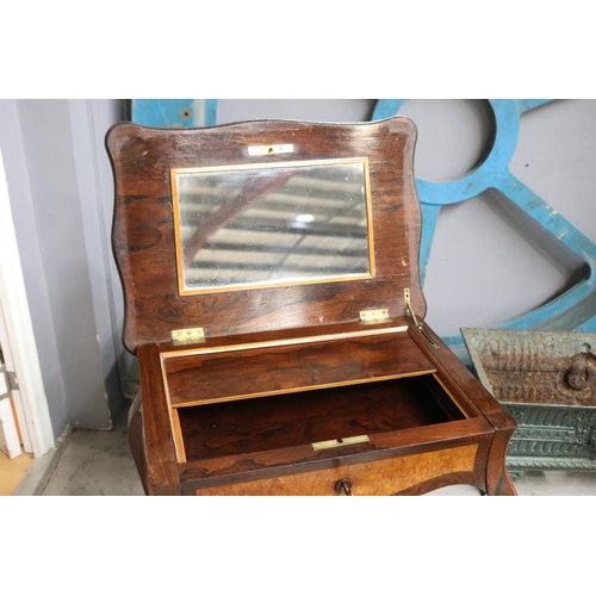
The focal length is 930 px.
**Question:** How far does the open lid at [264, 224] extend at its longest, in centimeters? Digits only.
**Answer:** 53.1

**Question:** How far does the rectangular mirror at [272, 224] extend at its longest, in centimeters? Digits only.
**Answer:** 33.7

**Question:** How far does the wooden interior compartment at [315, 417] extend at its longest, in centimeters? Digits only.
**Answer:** 46.0

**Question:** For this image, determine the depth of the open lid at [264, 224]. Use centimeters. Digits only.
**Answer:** 161.0

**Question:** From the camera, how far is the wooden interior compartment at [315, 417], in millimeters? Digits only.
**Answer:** 1607

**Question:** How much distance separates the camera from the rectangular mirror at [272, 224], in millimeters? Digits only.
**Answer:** 1614

